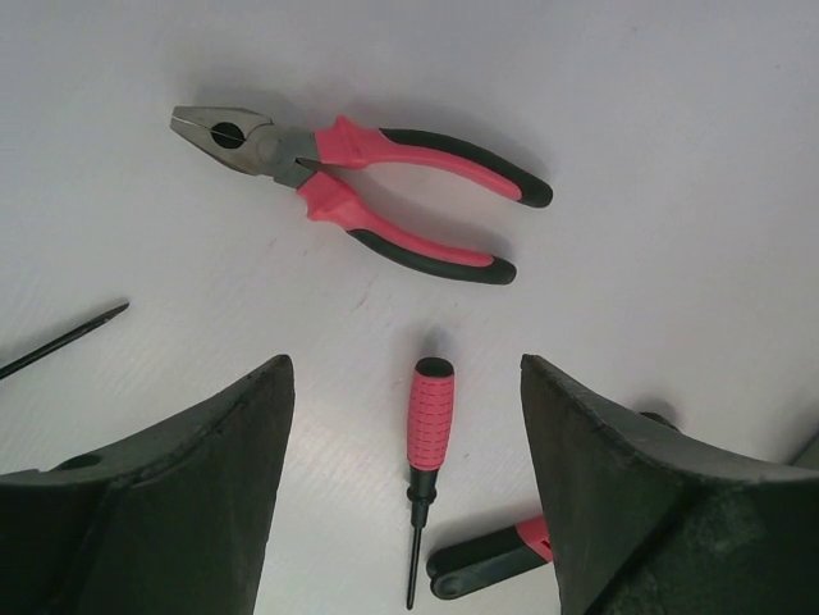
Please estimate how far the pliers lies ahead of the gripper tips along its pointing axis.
96 mm

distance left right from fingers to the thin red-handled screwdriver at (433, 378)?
right: 12 mm

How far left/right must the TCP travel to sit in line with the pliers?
left: 66 mm

